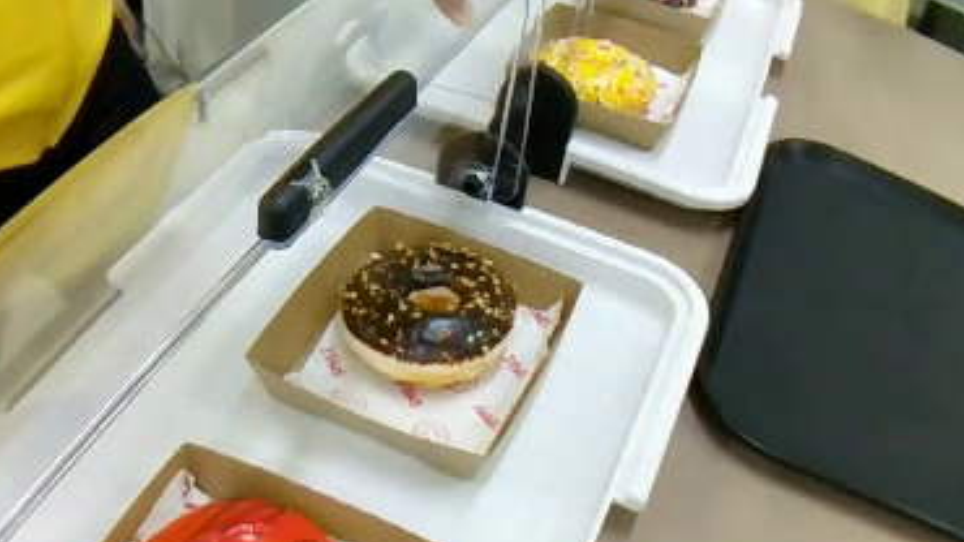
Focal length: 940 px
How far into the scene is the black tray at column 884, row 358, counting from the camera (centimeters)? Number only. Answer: 54.0
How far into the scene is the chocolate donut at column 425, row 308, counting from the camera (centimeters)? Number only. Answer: 49.1
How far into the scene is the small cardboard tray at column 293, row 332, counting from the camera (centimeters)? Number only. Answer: 48.1
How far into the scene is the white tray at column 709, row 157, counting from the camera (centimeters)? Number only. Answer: 65.6
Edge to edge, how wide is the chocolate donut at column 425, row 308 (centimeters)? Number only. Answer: 9.0
